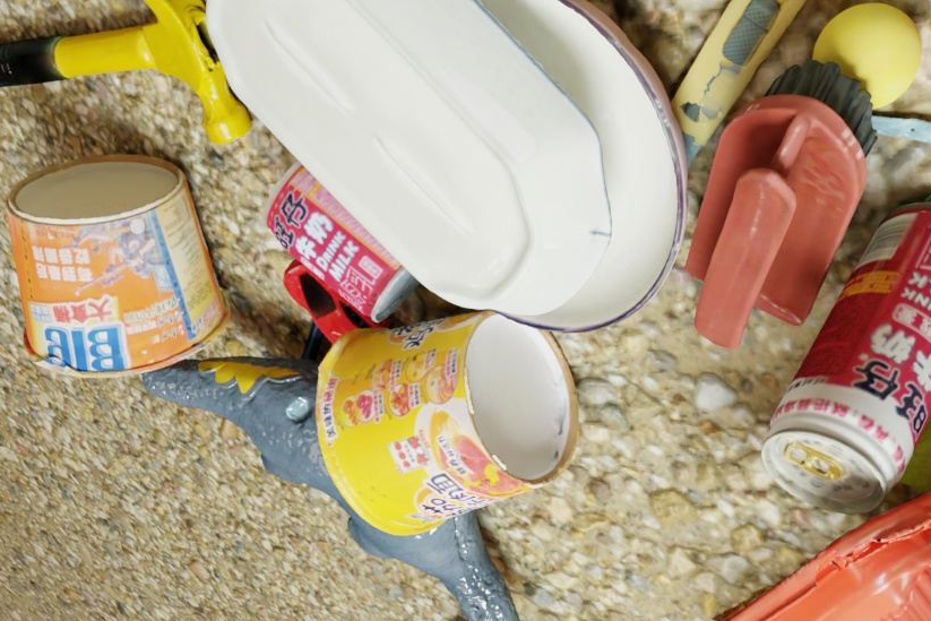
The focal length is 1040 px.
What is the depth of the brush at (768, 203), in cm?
43.8
